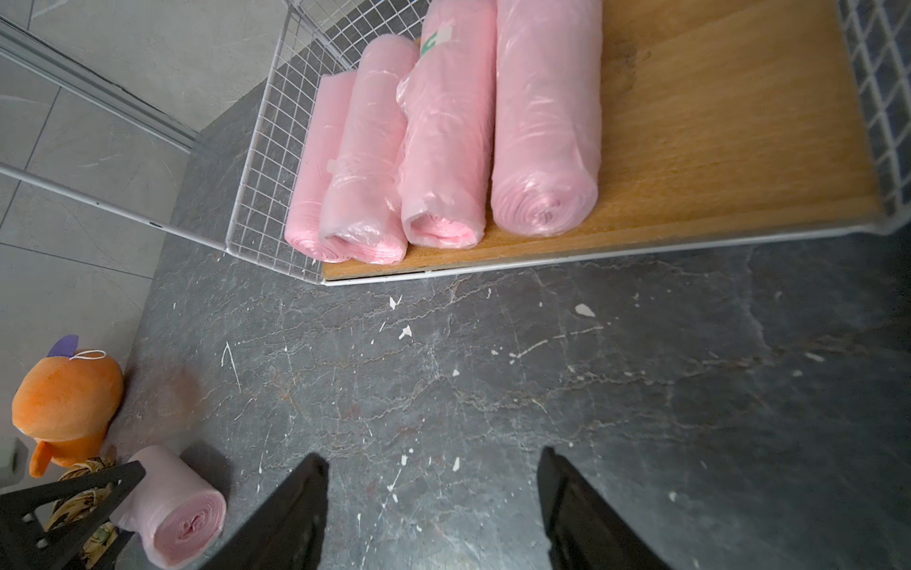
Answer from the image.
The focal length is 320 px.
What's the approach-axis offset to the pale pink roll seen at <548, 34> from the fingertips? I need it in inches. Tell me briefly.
Looks like 4.1 inches.
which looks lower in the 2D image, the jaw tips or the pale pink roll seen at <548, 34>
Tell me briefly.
The jaw tips are lower in the 2D image.
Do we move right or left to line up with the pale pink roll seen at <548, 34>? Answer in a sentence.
For the pale pink roll seen at <548, 34>, it's right.
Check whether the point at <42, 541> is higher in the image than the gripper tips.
No.
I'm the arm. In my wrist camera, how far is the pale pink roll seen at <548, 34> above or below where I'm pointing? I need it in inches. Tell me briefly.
4.6 inches up relative to the gripper axis.
